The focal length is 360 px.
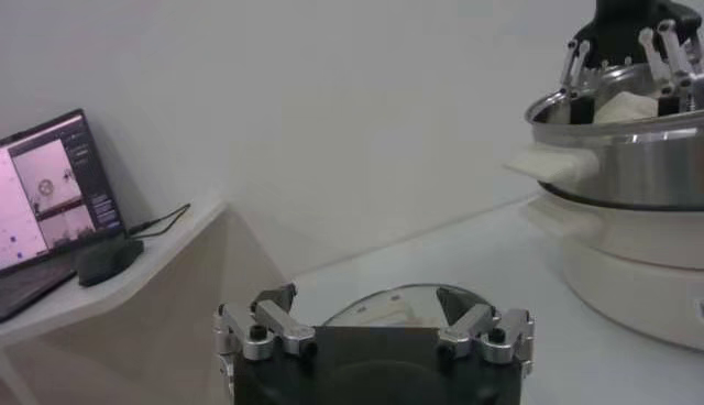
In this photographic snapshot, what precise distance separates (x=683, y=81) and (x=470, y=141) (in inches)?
15.89

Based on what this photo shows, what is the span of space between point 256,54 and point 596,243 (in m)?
0.58

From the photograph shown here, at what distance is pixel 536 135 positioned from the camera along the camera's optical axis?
1.195ft

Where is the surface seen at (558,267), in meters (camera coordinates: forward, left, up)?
(0.482, -0.275, -0.085)

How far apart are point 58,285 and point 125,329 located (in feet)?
1.13

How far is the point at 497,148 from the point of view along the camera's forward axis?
0.68 m

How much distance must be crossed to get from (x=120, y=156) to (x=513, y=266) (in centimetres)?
72.7

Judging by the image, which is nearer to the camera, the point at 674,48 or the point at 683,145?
the point at 683,145

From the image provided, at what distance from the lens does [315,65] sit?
63.8 cm

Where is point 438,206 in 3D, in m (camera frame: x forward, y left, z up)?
(0.711, -0.166, -0.004)

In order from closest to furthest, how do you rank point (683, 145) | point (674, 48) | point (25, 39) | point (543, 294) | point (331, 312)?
point (683, 145) → point (674, 48) → point (543, 294) → point (331, 312) → point (25, 39)

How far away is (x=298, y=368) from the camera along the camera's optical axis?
13.9cm

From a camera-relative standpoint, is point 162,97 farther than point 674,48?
Yes

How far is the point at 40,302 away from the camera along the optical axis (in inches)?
18.63

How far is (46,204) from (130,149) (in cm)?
17.9

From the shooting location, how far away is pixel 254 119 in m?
0.67

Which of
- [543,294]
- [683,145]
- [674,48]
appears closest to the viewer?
[683,145]

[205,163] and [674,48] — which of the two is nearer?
[674,48]

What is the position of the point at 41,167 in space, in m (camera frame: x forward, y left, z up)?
(0.662, 0.577, 0.067)

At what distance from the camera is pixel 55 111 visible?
67.1 cm

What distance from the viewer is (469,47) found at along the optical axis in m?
0.62

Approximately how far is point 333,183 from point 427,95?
23.7cm

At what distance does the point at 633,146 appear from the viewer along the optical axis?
266mm
